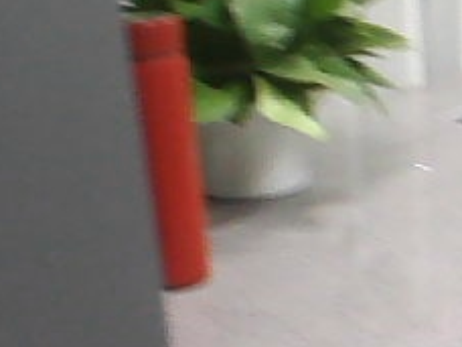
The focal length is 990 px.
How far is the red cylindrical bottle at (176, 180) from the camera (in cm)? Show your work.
True size ≈ 23.7 cm
Opposite edges: (154, 16), (191, 285)
Size in the image = √((191 - 154)² + (285 - 16)²) = 272 px
Depth = focal length × true size / size in the image = 990 × 23.7 / 272 = 86.3 cm
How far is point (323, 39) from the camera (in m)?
1.04
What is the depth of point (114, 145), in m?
0.51
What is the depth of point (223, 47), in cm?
100.4
